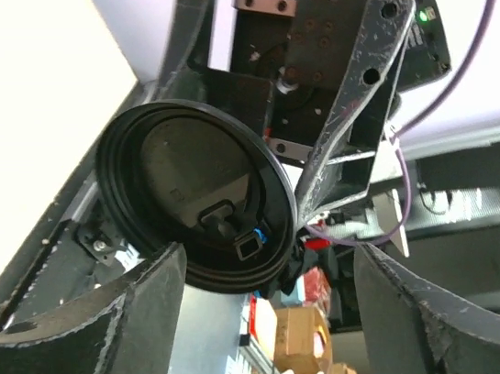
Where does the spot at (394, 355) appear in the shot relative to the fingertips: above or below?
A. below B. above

A

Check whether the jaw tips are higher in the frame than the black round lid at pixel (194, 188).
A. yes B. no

B

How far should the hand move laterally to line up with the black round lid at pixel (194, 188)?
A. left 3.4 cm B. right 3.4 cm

A

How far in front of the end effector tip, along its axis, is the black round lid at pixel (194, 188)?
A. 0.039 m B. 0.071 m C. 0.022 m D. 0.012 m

A

